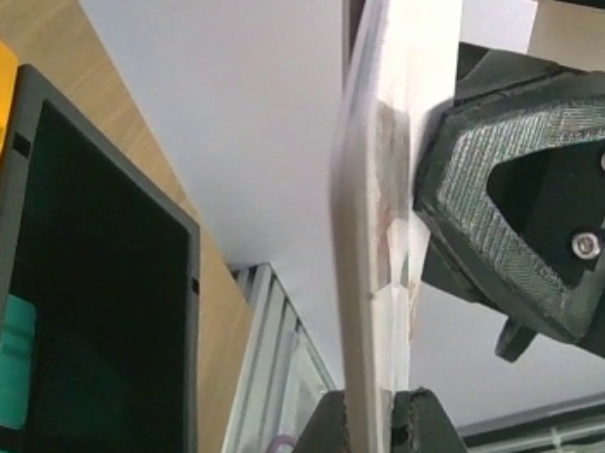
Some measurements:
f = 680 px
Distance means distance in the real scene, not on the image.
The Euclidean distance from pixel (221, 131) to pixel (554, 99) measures 42.9 centimeters.
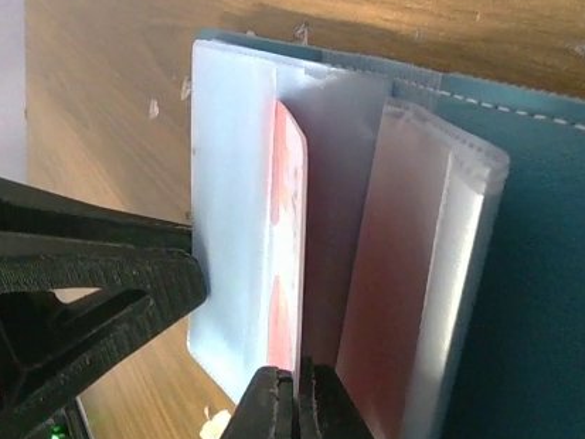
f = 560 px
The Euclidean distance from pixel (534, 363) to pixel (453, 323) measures 1.2 centimeters.
